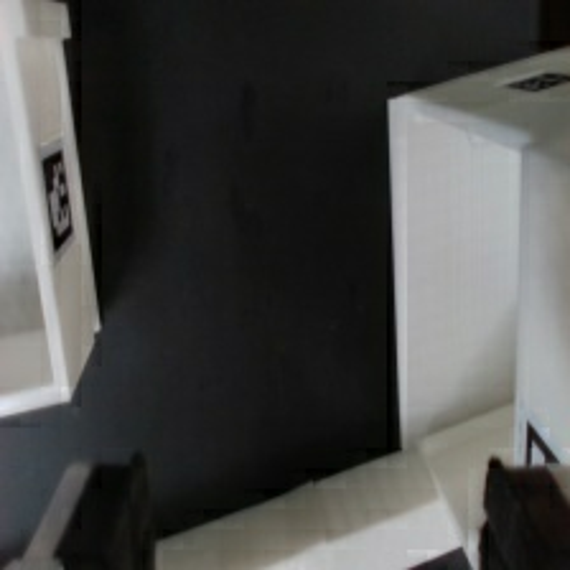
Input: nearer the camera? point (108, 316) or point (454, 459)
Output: point (108, 316)
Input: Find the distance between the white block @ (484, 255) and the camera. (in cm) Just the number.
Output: 22.0
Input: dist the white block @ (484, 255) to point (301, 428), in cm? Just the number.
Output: 11.3
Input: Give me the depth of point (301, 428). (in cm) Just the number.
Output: 22.2
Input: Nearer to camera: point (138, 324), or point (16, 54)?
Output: point (16, 54)
